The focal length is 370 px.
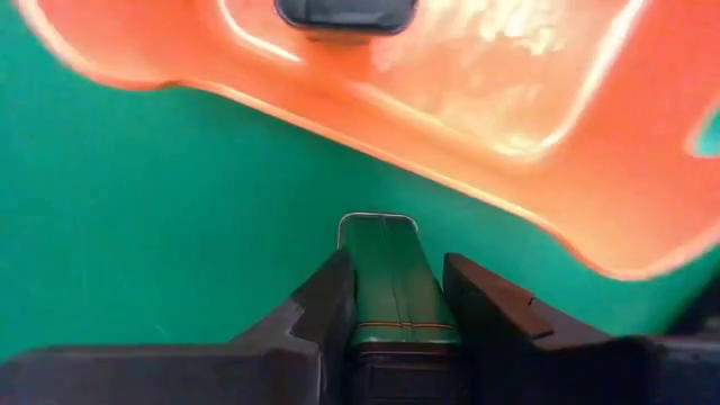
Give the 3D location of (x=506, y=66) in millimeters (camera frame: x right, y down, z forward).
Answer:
(62, -60, 159)

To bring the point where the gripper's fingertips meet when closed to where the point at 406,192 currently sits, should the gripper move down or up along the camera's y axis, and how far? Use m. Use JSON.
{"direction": "up", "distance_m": 0.024}

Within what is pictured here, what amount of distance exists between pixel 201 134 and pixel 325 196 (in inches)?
2.45

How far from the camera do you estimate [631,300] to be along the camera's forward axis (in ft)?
0.760

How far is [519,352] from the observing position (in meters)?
0.063

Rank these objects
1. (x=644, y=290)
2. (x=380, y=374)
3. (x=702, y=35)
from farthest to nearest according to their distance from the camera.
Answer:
(x=644, y=290) → (x=702, y=35) → (x=380, y=374)

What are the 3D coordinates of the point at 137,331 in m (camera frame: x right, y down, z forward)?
(-0.124, 0.069, 0.198)

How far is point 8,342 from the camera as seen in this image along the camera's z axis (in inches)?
7.52

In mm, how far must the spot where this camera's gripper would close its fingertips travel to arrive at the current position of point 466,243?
101

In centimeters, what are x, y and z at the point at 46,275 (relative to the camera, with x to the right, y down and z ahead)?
(-15.8, 3.5, 17.9)

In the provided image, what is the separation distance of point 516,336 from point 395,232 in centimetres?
6.4

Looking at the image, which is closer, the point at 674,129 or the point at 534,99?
the point at 674,129

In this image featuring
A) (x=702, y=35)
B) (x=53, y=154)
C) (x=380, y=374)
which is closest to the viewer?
(x=380, y=374)

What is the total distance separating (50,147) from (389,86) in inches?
5.87

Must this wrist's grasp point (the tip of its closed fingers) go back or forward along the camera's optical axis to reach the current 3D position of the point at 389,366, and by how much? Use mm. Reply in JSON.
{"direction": "back", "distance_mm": 36}

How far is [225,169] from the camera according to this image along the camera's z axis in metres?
0.169

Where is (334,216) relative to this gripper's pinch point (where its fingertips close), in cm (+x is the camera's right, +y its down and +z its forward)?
(-2.6, -1.2, 7.5)

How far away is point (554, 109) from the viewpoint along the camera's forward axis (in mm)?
166

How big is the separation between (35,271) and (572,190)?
25.2cm

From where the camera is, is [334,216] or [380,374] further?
[334,216]

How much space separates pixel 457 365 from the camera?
0.252ft

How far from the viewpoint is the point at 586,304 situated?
0.229 metres

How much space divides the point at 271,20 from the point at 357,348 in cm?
13.1

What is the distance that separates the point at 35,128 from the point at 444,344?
0.184 meters

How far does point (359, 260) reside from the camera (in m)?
0.105

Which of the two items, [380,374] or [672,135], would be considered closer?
[380,374]

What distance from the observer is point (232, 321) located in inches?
7.95
